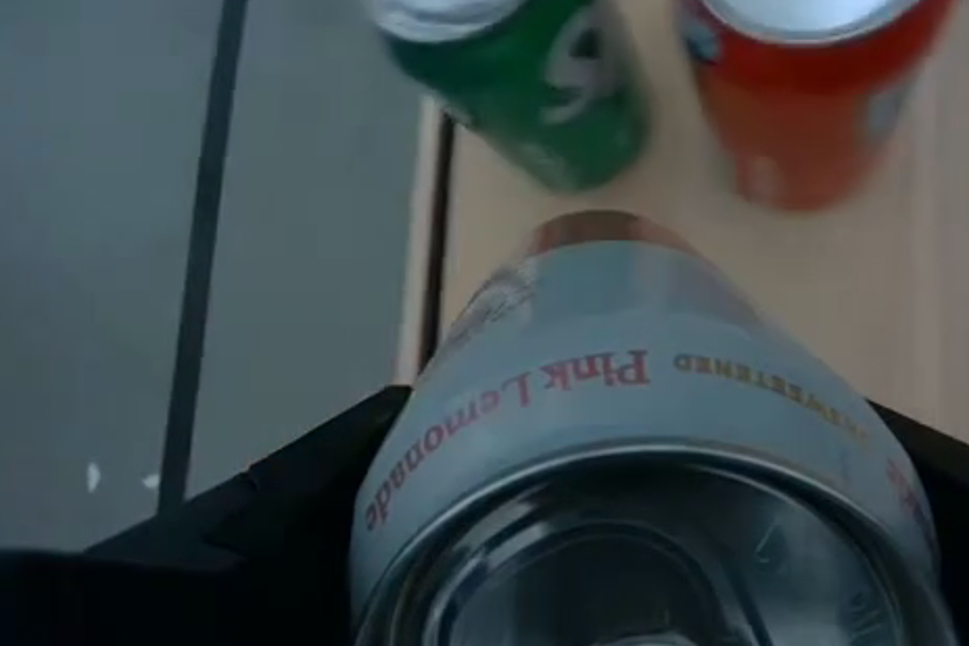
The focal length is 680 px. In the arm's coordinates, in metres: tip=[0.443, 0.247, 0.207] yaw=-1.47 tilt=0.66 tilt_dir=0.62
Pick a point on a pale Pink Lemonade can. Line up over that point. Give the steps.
Pale Pink Lemonade can: pixel (646, 448)
Spot straight below the gripper: (618, 423)
Offset right in the picture: about 0.017 m
Offset up in the picture: about -0.005 m
Picture right, in the arm's axes = (cos(yaw), sin(yaw)) = (cos(-1.47), sin(-1.47)) = (0.101, -0.995)
Picture up, in the arm's axes = (-sin(yaw), cos(yaw)) = (0.995, 0.101)
Move = offset right * picture right + offset up * picture up = 0.017 * (0.101, -0.995) + (-0.005) * (0.995, 0.101) = (-0.003, -0.017) m
Target = tip + move = (0.443, 0.247) + (-0.003, -0.017) = (0.440, 0.230) m
Distance to move = sqrt((-0.003)^2 + (-0.017)^2) = 0.017 m
Lined up to begin with (within 0.02 m)? 0.017 < 0.02, so yes
